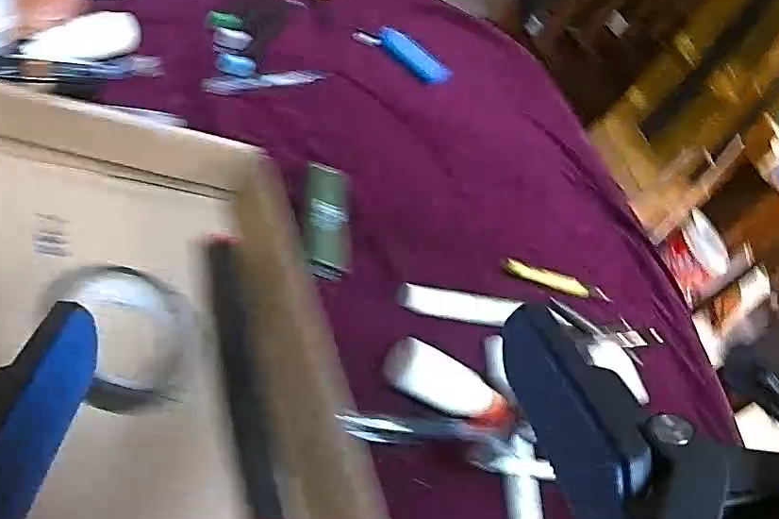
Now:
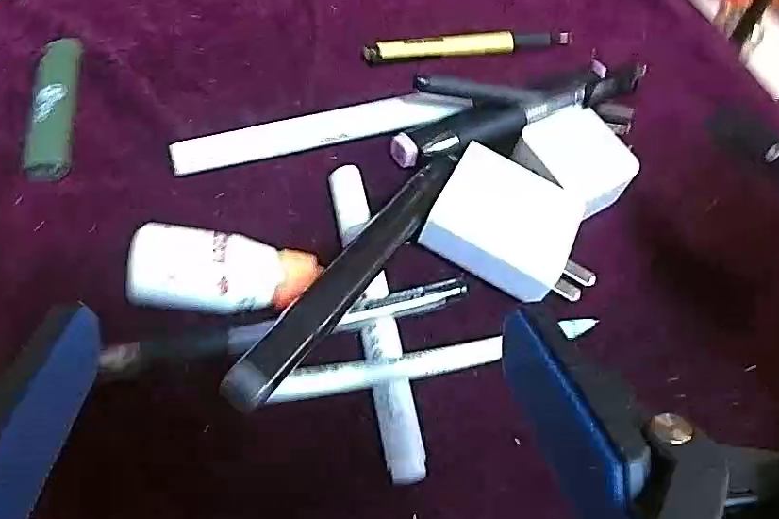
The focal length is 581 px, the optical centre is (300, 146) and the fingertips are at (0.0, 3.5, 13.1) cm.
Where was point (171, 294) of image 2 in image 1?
[423, 392]
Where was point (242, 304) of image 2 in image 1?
[456, 411]
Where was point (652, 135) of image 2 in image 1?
[654, 381]
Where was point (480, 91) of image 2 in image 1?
[577, 320]
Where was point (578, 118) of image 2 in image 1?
[624, 356]
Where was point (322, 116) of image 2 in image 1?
[486, 300]
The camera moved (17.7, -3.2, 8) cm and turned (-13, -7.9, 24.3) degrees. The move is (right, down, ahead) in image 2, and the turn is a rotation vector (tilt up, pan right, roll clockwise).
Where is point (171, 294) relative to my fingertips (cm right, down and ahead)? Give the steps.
In image 1: (423, 392)
Lens distortion: too large to triangulate
Estimated depth: about 18.6 cm
Right of the camera: about -4.3 cm
Down from the camera: about 5.0 cm
From the fingertips = (right, down, depth) - fingertips = (-4.3, 5.0, 18.6) - (0.0, 3.5, 13.1) = (-4.3, 1.5, 5.5) cm
Between the fingers? no
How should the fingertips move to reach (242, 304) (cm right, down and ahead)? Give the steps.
In image 1: (456, 411)
Lens distortion: too large to triangulate
Estimated depth: about 19.0 cm
Right of the camera: about -2.0 cm
Down from the camera: about 5.3 cm
From the fingertips = (right, down, depth) - fingertips = (-2.0, 5.3, 19.0) - (0.0, 3.5, 13.1) = (-2.0, 1.8, 5.9) cm
Between the fingers? no
